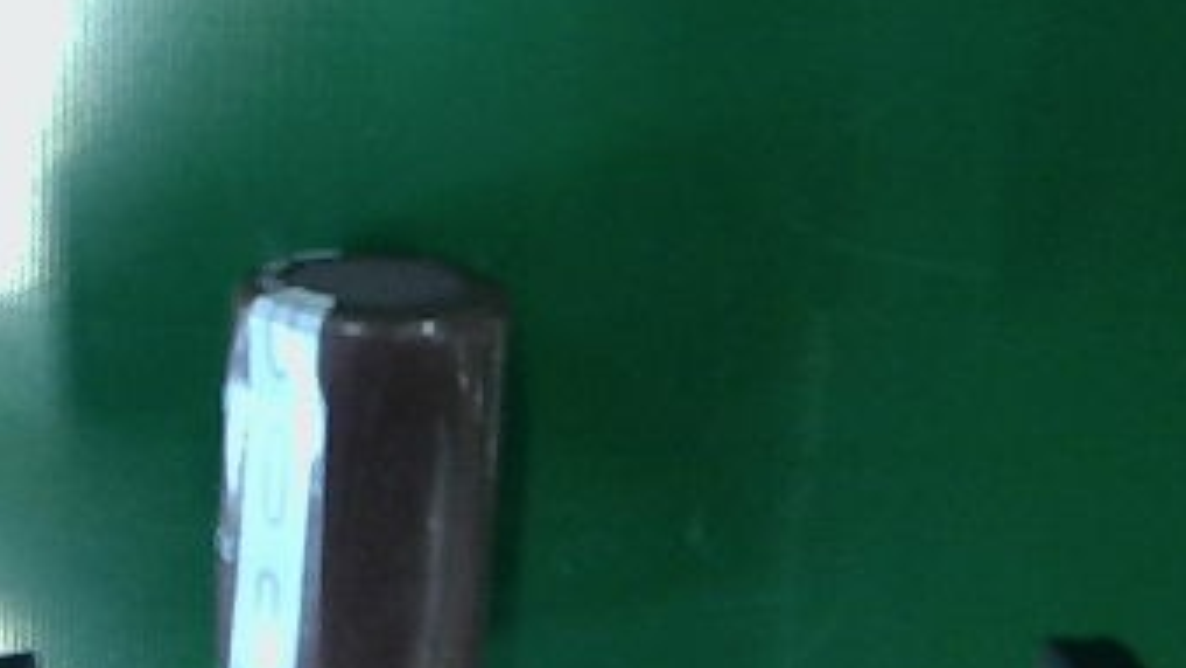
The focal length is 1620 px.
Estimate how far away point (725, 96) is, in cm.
19.0
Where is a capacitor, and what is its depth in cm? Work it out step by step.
Pixel: (369, 358)
Edge pixels: (222, 512), (491, 526)
Size in the image = sqrt((491 - 222)^2 + (526 - 512)^2) = 269 px
True size ≈ 3.2 cm
Distance from the camera = focal length * true size / size in the image = 1620 * 3.2 / 269 = 19.3 cm
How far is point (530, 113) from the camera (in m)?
0.19
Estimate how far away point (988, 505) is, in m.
0.20
